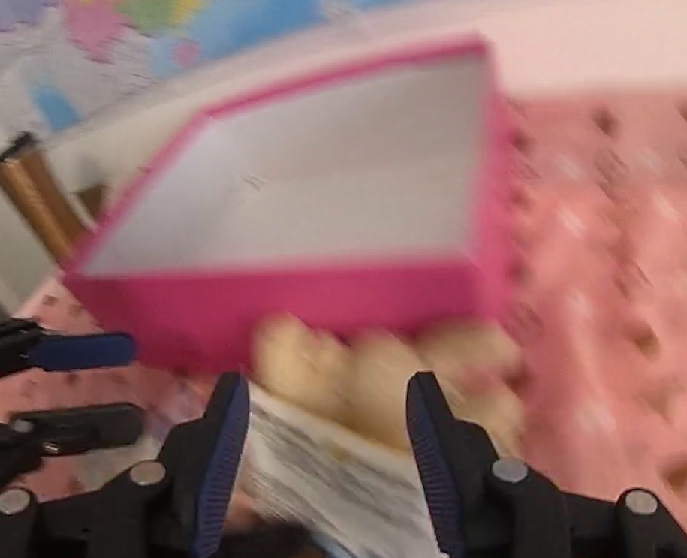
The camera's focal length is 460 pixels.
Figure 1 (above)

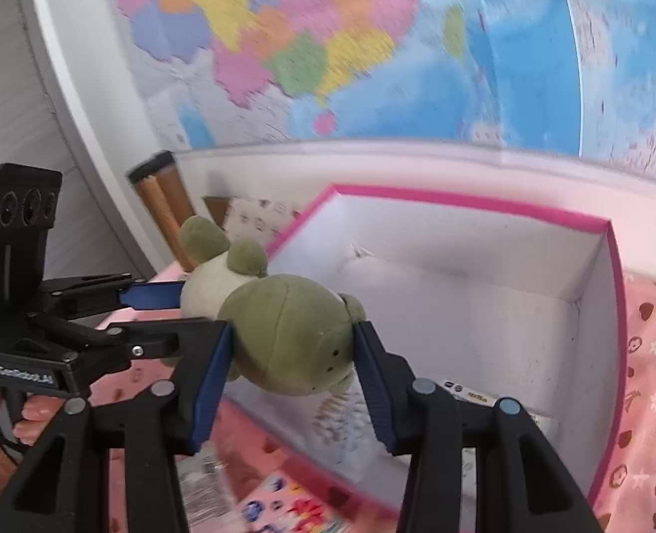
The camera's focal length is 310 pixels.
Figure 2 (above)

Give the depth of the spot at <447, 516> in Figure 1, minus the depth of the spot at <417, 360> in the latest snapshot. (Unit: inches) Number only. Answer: -7.4
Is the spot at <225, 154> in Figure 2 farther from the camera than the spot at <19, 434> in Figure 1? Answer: yes
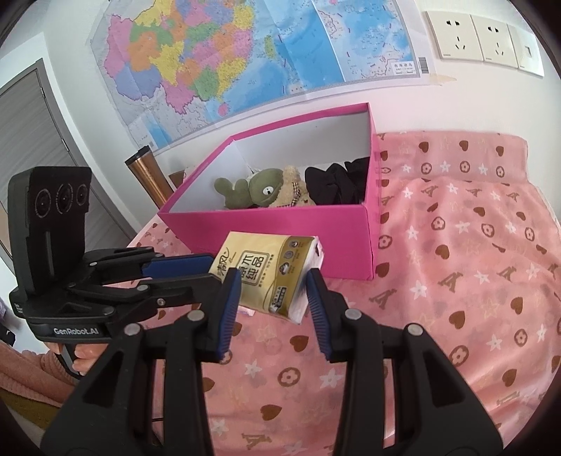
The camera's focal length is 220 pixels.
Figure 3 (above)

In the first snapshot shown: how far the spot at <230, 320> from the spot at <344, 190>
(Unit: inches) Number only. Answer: 8.7
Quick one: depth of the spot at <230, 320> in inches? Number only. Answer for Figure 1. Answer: 9.4
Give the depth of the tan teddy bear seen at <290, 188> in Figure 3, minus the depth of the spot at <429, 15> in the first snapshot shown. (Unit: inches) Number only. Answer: -1.8
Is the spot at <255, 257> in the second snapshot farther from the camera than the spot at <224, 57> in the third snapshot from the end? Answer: no
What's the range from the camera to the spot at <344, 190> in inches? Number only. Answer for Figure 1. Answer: 16.8
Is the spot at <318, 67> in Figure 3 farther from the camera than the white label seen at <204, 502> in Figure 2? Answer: yes
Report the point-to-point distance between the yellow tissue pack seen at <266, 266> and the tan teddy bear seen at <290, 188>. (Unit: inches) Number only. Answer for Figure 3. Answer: 7.0
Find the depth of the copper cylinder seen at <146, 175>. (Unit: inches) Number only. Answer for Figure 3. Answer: 19.8
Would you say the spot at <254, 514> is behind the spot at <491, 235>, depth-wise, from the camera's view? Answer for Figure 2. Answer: no
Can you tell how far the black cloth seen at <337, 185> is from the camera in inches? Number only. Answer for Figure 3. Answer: 9.2
